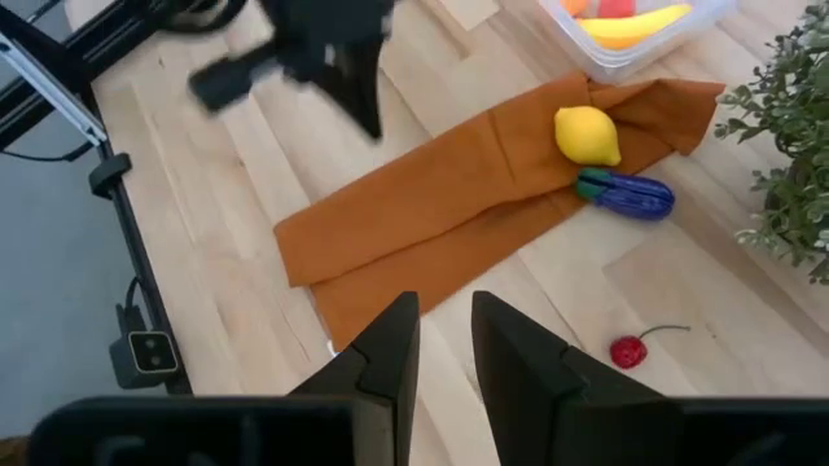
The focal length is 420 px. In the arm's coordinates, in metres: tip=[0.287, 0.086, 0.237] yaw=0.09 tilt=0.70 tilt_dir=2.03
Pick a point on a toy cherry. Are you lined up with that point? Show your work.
Toy cherry: pixel (628, 350)
Going straight down, the gripper lands at: (514, 342)
Error right in the picture ≈ 0.083 m
Error up in the picture ≈ -0.007 m
Picture right, in the arm's axes = (cos(yaw), sin(yaw)) = (cos(0.09), sin(0.09)) = (0.996, 0.090)
Picture up, in the arm's axes = (-sin(yaw), cos(yaw)) = (-0.090, 0.996)
Move = error right · picture right + error up · picture up = 0.083 · (0.996, 0.090) + (-0.007) · (-0.090, 0.996) = (0.083, 0.000) m
New position = tip + move = (0.287, 0.086) + (0.083, 0.000) = (0.370, 0.086) m
Length of the move = √(0.083² + 0.000²) = 0.083 m
Lined up (within 0.02 m)? 0.083 ≥ 0.02, so no
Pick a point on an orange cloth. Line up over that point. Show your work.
Orange cloth: pixel (412, 231)
Going straight down, the gripper lands at: (514, 342)
Error right in the picture ≈ -0.083 m
Error up in the picture ≈ 0.100 m
Picture right, in the arm's axes = (cos(yaw), sin(yaw)) = (cos(0.09), sin(0.09)) = (0.996, 0.090)
Picture up, in the arm's axes = (-sin(yaw), cos(yaw)) = (-0.090, 0.996)
Move = error right · picture right + error up · picture up = -0.083 · (0.996, 0.090) + 0.100 · (-0.090, 0.996) = (-0.092, 0.092) m
New position = tip + move = (0.287, 0.086) + (-0.092, 0.092) = (0.195, 0.178) m
Length of the move = √((-0.092)² + 0.092²) = 0.130 m
Lined up before the move (within 0.02 m)? 0.130 ≥ 0.02, so no
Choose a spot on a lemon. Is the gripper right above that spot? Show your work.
Lemon: pixel (586, 128)
Going straight down, the gripper lands at: (514, 342)
Error right in the picture ≈ 0.070 m
Error up in the picture ≈ 0.164 m
Picture right, in the arm's axes = (cos(yaw), sin(yaw)) = (cos(0.09), sin(0.09)) = (0.996, 0.090)
Picture up, in the arm's axes = (-sin(yaw), cos(yaw)) = (-0.090, 0.996)
Move = error right · picture right + error up · picture up = 0.070 · (0.996, 0.090) + 0.164 · (-0.090, 0.996) = (0.055, 0.170) m
New position = tip + move = (0.287, 0.086) + (0.055, 0.170) = (0.342, 0.256) m
Length of the move = √(0.055² + 0.170²) = 0.179 m
Lined up (within 0.02 m)? 0.179 ≥ 0.02, so no
